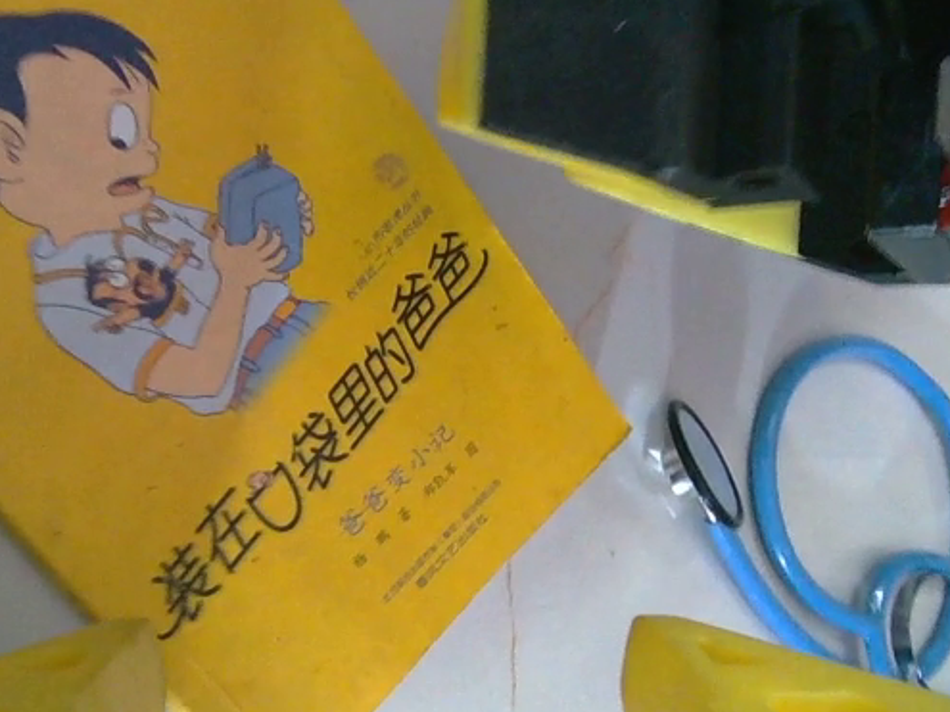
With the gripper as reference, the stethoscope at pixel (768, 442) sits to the right.
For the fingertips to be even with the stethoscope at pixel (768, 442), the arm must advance 0.174 m.
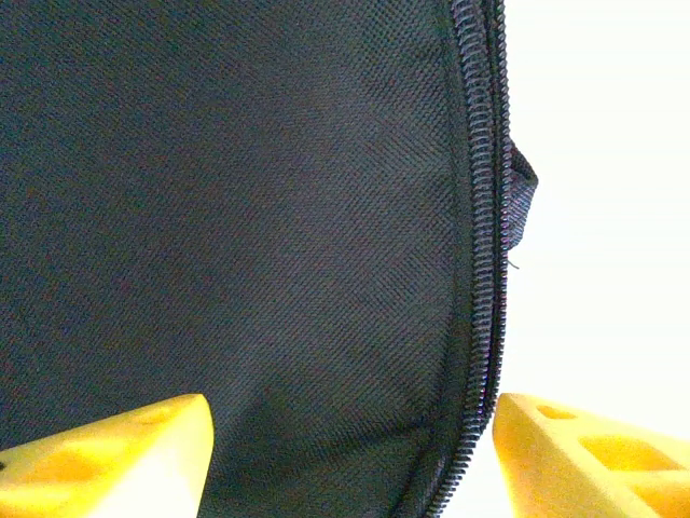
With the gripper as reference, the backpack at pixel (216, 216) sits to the left.
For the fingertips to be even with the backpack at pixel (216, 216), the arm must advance 0.034 m.
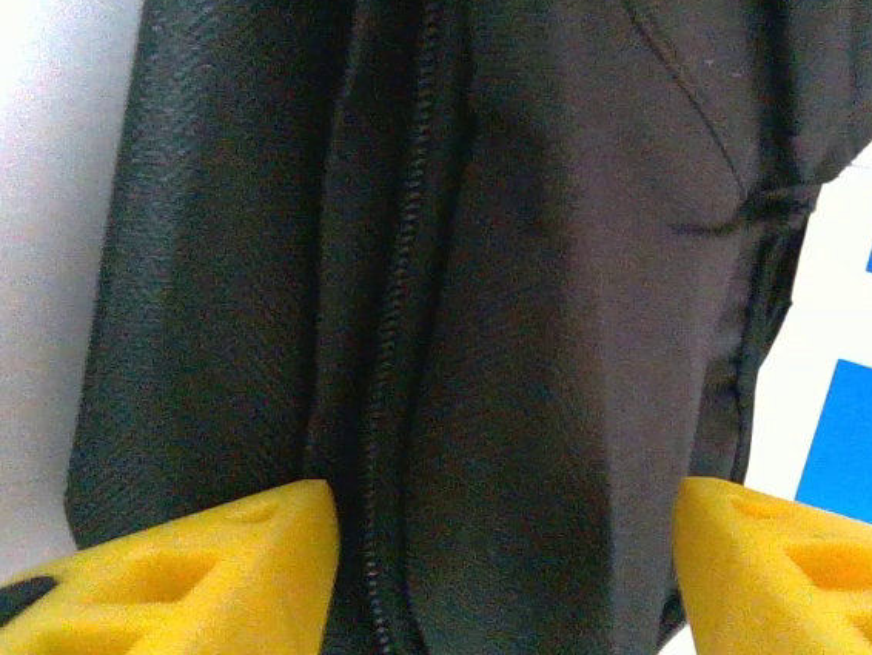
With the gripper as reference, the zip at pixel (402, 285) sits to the left.
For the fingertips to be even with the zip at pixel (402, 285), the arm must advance 0.018 m.
